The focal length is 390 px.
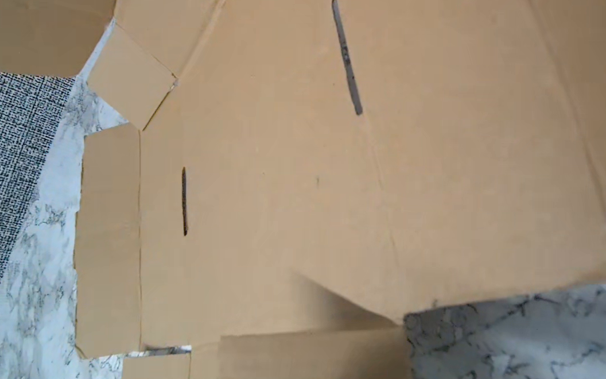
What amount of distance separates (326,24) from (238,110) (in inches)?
2.57

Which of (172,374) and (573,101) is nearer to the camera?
(573,101)

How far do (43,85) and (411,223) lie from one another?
671mm

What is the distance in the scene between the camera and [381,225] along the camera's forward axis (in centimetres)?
11.4

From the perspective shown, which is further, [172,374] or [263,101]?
[172,374]

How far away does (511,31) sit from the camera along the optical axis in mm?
82

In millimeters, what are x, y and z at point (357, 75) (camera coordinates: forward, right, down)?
(123, 18, -34)

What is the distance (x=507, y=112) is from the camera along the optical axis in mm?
83

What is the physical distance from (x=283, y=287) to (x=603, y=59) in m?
0.12

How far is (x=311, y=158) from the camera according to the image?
140mm

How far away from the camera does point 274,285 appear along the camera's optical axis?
5.96 inches

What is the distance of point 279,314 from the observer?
0.479 ft

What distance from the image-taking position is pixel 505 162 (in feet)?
0.28

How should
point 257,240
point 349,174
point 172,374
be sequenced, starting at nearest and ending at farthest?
point 349,174, point 257,240, point 172,374

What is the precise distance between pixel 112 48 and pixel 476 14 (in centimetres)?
23.9

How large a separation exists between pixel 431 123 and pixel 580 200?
1.51 inches

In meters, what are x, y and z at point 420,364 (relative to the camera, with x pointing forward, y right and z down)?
(0.119, 0.038, 0.052)

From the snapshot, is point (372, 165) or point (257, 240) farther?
point (257, 240)

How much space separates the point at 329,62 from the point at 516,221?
0.08m

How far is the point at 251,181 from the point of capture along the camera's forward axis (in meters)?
0.17

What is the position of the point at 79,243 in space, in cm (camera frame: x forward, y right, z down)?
(30.1, -16.3, 3.8)

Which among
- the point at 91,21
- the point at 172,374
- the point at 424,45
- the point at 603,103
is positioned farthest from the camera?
the point at 91,21

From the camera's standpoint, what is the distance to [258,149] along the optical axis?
16.9 centimetres
